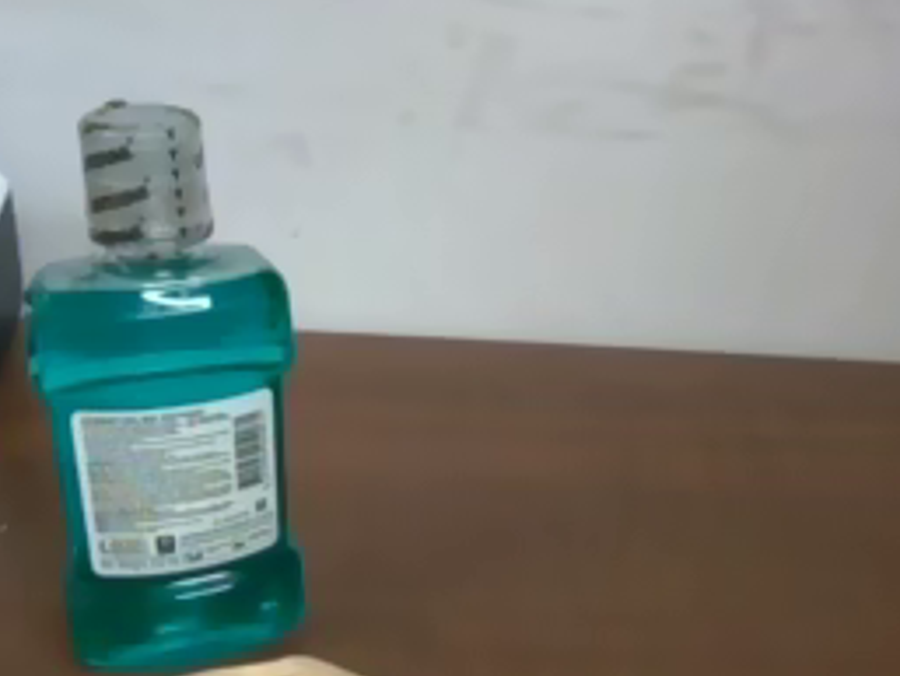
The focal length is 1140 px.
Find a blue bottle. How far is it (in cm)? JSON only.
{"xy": [162, 341], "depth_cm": 31.9}
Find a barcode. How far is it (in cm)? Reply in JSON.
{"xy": [257, 418], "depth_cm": 34.5}
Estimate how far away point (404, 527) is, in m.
0.460
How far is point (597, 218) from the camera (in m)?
0.607
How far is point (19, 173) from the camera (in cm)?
59.1
